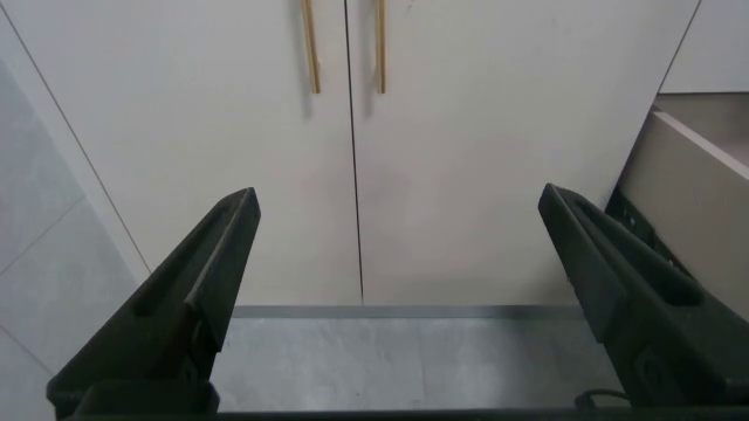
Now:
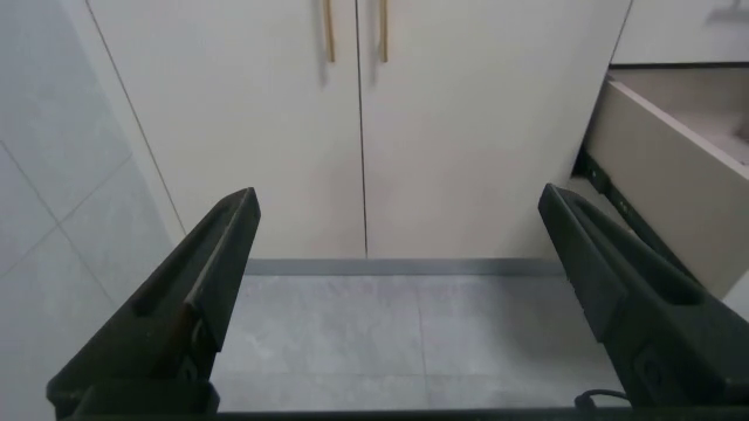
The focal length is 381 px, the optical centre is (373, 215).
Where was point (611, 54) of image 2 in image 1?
[661, 80]
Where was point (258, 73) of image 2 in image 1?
[227, 103]
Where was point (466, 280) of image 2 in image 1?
[475, 323]
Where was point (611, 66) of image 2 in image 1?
[659, 94]
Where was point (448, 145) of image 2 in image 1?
[458, 184]
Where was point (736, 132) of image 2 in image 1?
out of view
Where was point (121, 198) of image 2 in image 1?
[68, 249]
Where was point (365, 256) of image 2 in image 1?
[361, 302]
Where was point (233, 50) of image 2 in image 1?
[195, 77]
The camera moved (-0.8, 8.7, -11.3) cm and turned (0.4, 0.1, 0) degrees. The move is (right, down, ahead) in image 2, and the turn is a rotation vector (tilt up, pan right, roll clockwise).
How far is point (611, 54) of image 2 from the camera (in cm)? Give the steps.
In image 1: (661, 80)
Lens distortion: small
Corrected for the turn = (661, 80) rotated by (-0.4, -0.1, 0) degrees = (659, 83)
Parallax in x = 659 - 611 = 48 px
Pixels from centre = 659 - 373 = 286 px
Depth = (focal length · move right - pixels from centre · move ahead) / parallax = (381 · (-0.8) - 286 · (-11.3)) / 48 = (-304.8 - (-3231.8)) / 48 = 2927 / 48 = 61.0 cm
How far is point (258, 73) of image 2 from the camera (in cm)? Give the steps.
In image 1: (227, 103)
Lens distortion: small
Corrected for the turn = (227, 103) rotated by (-0.4, -0.1, 0) degrees = (227, 106)
Parallax in y = 106 - 73 = 33 px
Pixels from centre = 106 - 215 = -109 px
Depth = (focal length · move down - pixels from centre · move ahead) / parallax = (381 · 8.7 - (-109) · (-11.3)) / 33 = (3314.7 - 1231.7) / 33 = 2083 / 33 = 63.1 cm
